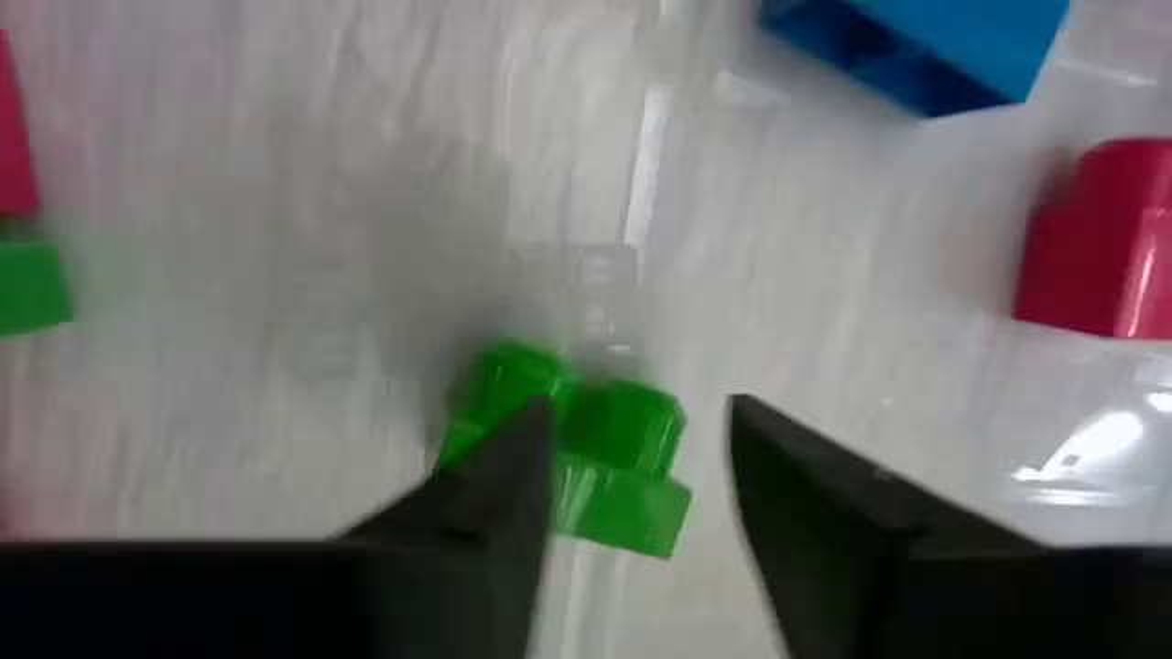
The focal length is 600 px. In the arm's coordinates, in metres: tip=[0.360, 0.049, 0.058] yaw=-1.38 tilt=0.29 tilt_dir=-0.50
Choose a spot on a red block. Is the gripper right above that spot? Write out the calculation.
Red block: at (1096, 268)
Going straight down, the gripper lands at: (598, 388)
Gap right in the picture ≈ 0.151 m
Gap up in the picture ≈ 0.030 m
Picture right, in the arm's axes = (cos(yaw), sin(yaw)) = (cos(-1.38), sin(-1.38)) = (0.190, -0.982)
Picture up, in the arm's axes = (-sin(yaw), cos(yaw)) = (0.982, 0.190)
Move = gap right × picture right + gap up × picture up = 0.151 × (0.190, -0.982) + 0.030 × (0.982, 0.190) = (0.058, -0.143) m
New position = tip + move = (0.360, 0.049) + (0.058, -0.143) = (0.418, -0.094) m
Distance to move = √(0.058² + (-0.143)²) = 0.154 m
Lined up (within 0.02 m)? 0.154 ≥ 0.02, so no
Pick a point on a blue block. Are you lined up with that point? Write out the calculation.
Blue block: at (949, 54)
Going straight down, the gripper lands at: (598, 388)
Gap right in the picture ≈ 0.082 m
Gap up in the picture ≈ 0.080 m
Picture right, in the arm's axes = (cos(yaw), sin(yaw)) = (cos(-1.38), sin(-1.38)) = (0.190, -0.982)
Picture up, in the arm's axes = (-sin(yaw), cos(yaw)) = (0.982, 0.190)
Move = gap right × picture right + gap up × picture up = 0.082 × (0.190, -0.982) + 0.080 × (0.982, 0.190) = (0.094, -0.065) m
New position = tip + move = (0.360, 0.049) + (0.094, -0.065) = (0.454, -0.016) m
Distance to move = √(0.094² + (-0.065)²) = 0.114 m
Lined up (within 0.02 m)? 0.114 ≥ 0.02, so no
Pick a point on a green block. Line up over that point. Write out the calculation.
Green block: at (33, 291)
Going straight down, the gripper lands at: (598, 388)
Gap right in the picture ≈ -0.117 m
Gap up in the picture ≈ 0.025 m
Picture right, in the arm's axes = (cos(yaw), sin(yaw)) = (cos(-1.38), sin(-1.38)) = (0.190, -0.982)
Picture up, in the arm's axes = (-sin(yaw), cos(yaw)) = (0.982, 0.190)
Move = gap right × picture right + gap up × picture up = -0.117 × (0.190, -0.982) + 0.025 × (0.982, 0.190) = (0.002, 0.120) m
New position = tip + move = (0.360, 0.049) + (0.002, 0.120) = (0.362, 0.169) m
Distance to move = √(0.002² + 0.120²) = 0.120 m
Lined up before moving (within 0.02 m)? 0.120 ≥ 0.02, so no
